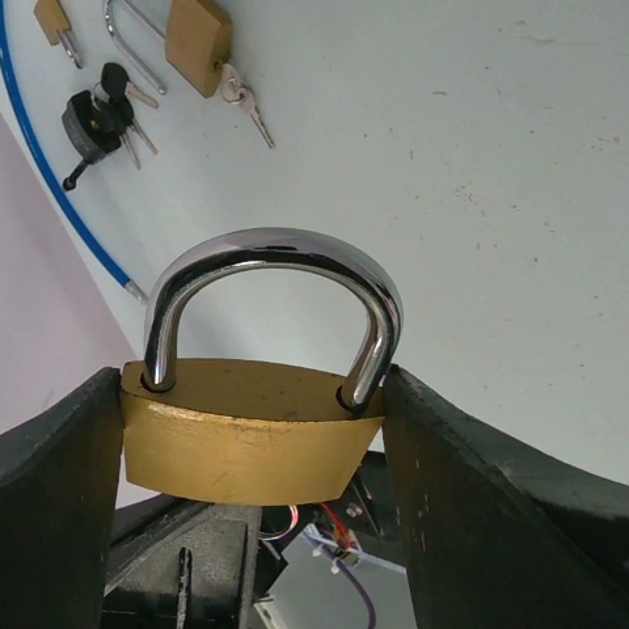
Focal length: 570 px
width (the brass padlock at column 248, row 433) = 55 mm
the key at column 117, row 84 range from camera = 466 mm
